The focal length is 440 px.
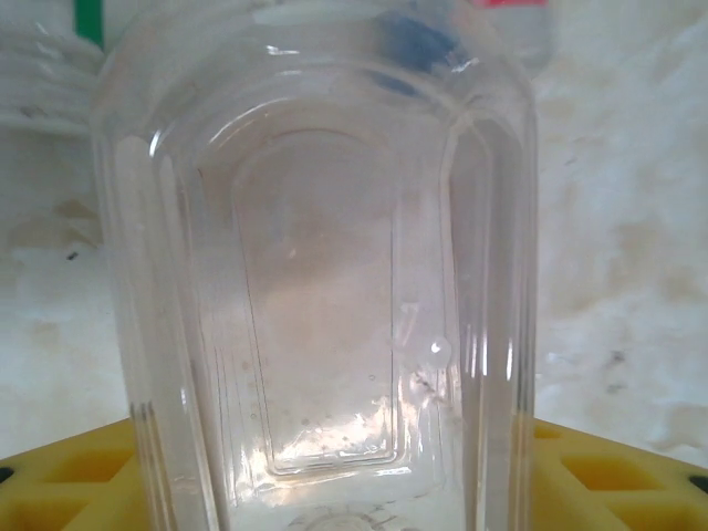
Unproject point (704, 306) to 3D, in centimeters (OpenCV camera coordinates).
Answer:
(19.6, 2.1, 23.5)

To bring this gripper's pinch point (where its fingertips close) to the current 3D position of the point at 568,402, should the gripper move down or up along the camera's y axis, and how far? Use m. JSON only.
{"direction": "down", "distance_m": 0.033}

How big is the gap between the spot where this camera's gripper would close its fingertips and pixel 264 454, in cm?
4.8

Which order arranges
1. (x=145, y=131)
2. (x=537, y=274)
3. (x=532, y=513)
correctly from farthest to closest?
1. (x=537, y=274)
2. (x=145, y=131)
3. (x=532, y=513)

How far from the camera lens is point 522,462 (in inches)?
2.99

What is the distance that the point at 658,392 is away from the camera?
0.232m

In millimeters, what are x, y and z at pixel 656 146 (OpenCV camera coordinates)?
(160, -63, 222)

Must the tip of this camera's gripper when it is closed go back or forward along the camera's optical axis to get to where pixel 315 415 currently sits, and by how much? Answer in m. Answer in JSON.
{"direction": "forward", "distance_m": 0.039}

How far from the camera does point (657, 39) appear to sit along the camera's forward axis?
0.218 meters

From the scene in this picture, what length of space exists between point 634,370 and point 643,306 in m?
0.034

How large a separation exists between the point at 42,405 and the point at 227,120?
0.447 ft

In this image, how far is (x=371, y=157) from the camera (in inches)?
5.02

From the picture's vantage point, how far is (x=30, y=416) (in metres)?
0.167

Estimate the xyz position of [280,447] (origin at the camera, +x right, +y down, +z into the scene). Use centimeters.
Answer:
(-2.0, 5.4, 13.1)

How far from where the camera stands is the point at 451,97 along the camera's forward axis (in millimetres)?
134

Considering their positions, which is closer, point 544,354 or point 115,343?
point 115,343

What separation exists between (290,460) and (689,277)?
0.762ft

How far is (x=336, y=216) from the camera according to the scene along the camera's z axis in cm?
12.7

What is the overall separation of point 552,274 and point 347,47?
0.152m

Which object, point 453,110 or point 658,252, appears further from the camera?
point 658,252

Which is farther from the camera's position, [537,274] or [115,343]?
[537,274]

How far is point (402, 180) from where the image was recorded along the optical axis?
0.131 meters

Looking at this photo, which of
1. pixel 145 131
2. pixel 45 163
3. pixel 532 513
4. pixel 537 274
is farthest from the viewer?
pixel 537 274

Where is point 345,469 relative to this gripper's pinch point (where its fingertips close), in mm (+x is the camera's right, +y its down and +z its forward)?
(-1, 28, 40)

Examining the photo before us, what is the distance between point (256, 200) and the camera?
122mm

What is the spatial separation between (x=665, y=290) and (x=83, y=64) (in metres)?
0.281
